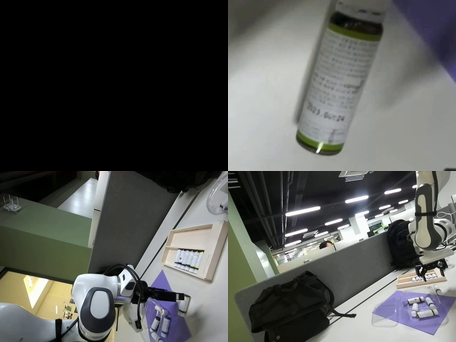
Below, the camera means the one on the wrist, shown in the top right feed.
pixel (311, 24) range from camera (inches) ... 8.0
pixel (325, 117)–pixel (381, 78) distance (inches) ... 1.6
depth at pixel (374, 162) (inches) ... 9.4
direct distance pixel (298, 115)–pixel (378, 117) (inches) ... 1.6
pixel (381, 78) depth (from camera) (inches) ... 8.7
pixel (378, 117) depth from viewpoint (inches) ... 9.0
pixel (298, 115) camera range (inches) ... 8.6
